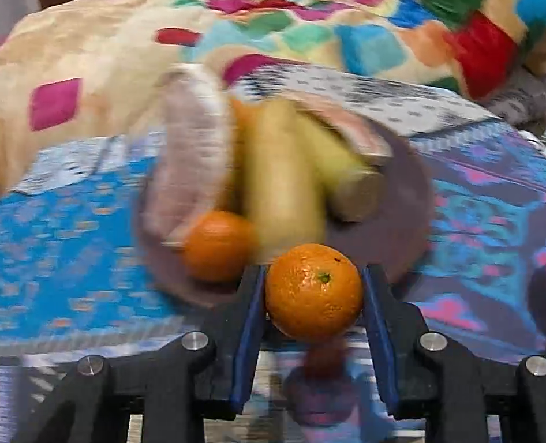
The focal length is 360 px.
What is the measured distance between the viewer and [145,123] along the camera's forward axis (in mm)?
425

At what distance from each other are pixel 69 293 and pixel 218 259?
11.2 cm

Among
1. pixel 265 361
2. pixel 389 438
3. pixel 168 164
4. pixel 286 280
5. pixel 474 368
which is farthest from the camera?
pixel 168 164

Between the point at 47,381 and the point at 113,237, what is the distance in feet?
0.356

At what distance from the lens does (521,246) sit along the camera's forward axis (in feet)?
0.626

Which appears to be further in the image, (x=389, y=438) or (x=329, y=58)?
(x=329, y=58)

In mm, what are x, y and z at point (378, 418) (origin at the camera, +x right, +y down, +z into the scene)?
(44, 91, 138)

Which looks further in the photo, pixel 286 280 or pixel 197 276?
pixel 197 276

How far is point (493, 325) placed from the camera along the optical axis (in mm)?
159

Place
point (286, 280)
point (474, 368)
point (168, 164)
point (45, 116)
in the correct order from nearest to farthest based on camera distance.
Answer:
point (474, 368)
point (286, 280)
point (168, 164)
point (45, 116)

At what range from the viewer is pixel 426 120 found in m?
0.282

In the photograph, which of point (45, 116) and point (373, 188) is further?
point (45, 116)

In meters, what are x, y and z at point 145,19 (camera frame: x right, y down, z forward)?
(-0.275, -0.401, 0.608)

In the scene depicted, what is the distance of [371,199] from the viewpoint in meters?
0.206

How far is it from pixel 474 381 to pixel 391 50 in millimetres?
560

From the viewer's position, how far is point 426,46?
0.501 meters

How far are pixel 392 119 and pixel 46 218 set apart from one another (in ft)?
0.983

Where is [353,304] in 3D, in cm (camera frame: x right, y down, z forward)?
(2.4, 2.6, 10.5)

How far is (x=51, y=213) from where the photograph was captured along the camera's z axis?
0.797ft

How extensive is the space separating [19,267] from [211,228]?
16.9cm

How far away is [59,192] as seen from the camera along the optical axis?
0.257 m

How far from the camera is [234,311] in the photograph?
0.096 metres

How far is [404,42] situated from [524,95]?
0.956 feet
